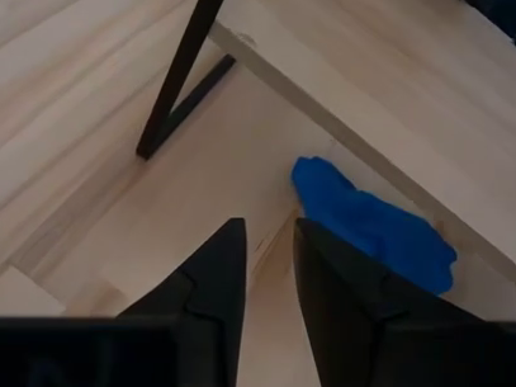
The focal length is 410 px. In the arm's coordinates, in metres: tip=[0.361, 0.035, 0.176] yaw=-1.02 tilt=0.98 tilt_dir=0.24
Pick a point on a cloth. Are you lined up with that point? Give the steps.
Cloth: pixel (380, 229)
Going straight down, the gripper lands at: (127, 346)
Gap right in the image ≈ 0.191 m
Gap up in the image ≈ 0.099 m
Image right, in the arm's axes = (cos(yaw), sin(yaw)) = (cos(-1.02), sin(-1.02)) = (0.523, -0.852)
Image up, in the arm's axes = (-sin(yaw), cos(yaw)) = (0.852, 0.523)
Move = gap right × image right + gap up × image up = 0.191 × (0.523, -0.852) + 0.099 × (0.852, 0.523) = (0.184, -0.111) m
New position = tip + move = (0.361, 0.035) + (0.184, -0.111) = (0.545, -0.076) m
Distance to move = √(0.184² + (-0.111)²) = 0.215 m
Lined up (within 0.02 m)? 0.215 ≥ 0.02, so no
